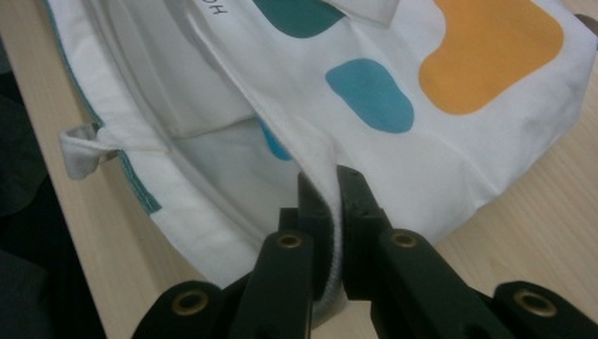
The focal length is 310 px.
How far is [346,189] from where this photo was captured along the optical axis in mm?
91

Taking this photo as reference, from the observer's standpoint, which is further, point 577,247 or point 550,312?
point 577,247

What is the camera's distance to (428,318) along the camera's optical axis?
4.9cm

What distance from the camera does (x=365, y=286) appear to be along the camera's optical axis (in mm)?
80

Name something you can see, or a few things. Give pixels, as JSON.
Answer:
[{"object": "cloth", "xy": [310, 141]}]

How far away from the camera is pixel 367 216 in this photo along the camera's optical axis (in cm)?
7.8

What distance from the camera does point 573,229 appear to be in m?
0.253

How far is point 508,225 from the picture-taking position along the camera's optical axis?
0.810 ft

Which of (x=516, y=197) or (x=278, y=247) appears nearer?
(x=278, y=247)

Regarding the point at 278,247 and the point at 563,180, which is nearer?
the point at 278,247

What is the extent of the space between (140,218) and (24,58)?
0.544ft

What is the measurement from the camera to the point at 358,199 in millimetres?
86

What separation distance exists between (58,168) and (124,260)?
0.083 m

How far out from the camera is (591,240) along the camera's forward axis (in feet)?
0.827

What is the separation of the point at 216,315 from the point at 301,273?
0.017 m

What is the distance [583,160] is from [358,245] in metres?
0.317

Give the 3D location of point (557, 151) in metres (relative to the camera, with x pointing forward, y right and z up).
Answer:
(0.278, 0.237, 0.016)

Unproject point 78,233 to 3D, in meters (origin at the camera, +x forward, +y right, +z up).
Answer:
(0.201, -0.145, -0.043)
